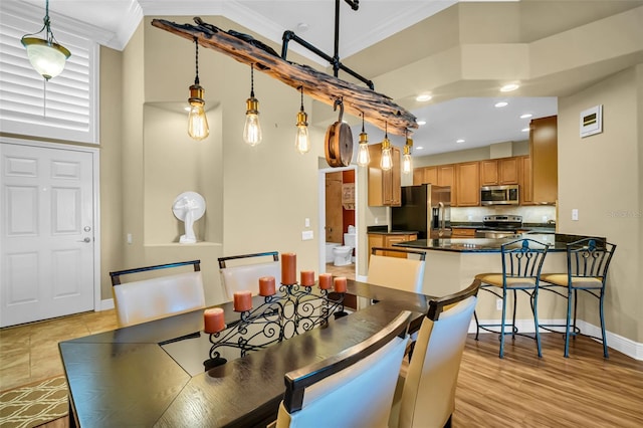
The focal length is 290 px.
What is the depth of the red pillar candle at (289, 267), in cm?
148.8
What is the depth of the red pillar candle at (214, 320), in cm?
110.4
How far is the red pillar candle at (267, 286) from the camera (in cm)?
143.7
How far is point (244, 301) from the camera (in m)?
1.27
